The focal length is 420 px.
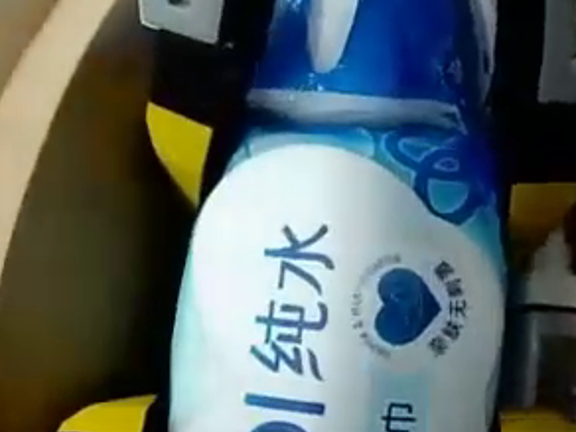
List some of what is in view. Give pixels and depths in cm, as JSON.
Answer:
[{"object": "wipes pack", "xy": [336, 385], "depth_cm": 8.0}]

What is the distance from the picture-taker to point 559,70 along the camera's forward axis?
6.9cm

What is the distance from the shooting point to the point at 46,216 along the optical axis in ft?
0.30

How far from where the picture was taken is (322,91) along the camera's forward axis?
0.12 m

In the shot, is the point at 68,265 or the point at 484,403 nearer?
the point at 484,403

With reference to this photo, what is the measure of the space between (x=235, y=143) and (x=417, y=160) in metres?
0.05

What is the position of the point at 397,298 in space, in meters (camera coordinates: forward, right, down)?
(0.085, 0.023, 0.017)

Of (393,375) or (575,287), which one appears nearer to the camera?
(393,375)

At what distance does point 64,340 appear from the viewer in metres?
0.10

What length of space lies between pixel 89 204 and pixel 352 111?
75 millimetres

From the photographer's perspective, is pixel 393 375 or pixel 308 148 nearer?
pixel 393 375

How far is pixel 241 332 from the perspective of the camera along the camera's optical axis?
0.09 meters

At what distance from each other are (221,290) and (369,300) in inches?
1.28

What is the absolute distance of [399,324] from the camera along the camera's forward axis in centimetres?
8.3

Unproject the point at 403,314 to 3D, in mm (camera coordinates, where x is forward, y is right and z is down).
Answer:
(84, 24, 21)

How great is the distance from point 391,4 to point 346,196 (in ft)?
0.25

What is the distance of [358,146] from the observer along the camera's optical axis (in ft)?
0.33

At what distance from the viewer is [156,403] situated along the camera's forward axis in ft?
0.32
